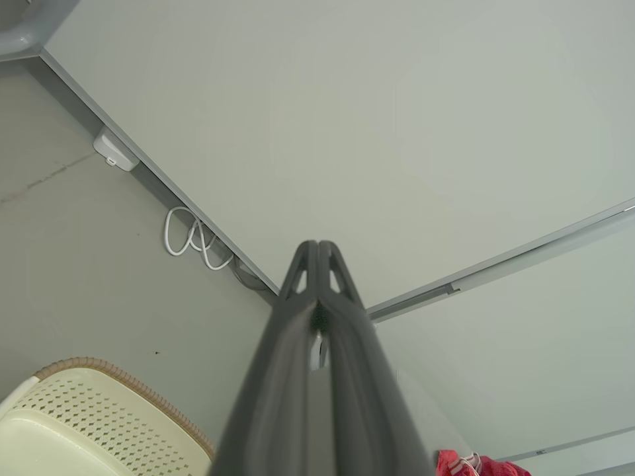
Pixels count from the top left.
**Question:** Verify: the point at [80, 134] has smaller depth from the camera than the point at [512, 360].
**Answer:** yes

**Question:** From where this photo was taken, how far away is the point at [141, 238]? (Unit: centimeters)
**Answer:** 69.7 centimeters

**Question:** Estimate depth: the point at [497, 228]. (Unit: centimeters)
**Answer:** 75.8 centimeters

